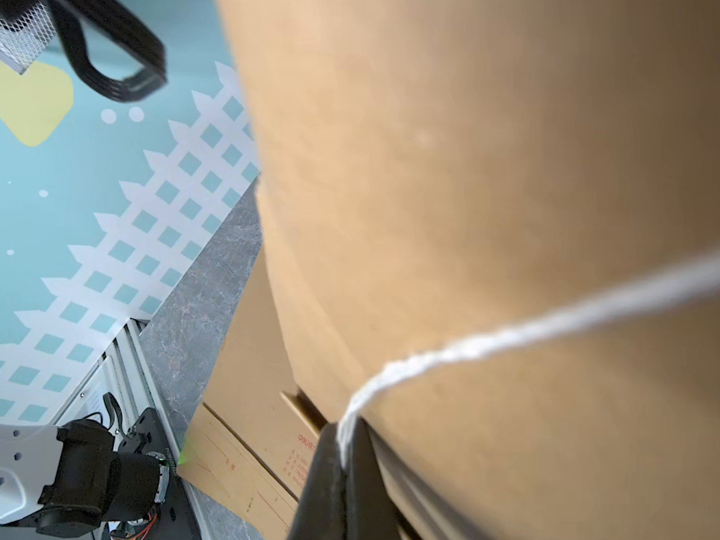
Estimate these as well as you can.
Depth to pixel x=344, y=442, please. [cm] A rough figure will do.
The depth is 9cm.
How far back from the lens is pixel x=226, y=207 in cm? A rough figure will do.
Depth: 69cm.
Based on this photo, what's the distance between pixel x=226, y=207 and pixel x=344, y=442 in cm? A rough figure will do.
The distance is about 67cm.
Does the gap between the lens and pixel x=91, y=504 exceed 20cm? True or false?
true
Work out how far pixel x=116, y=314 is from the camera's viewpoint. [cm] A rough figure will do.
Roughly 63cm from the viewpoint.
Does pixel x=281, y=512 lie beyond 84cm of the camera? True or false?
false
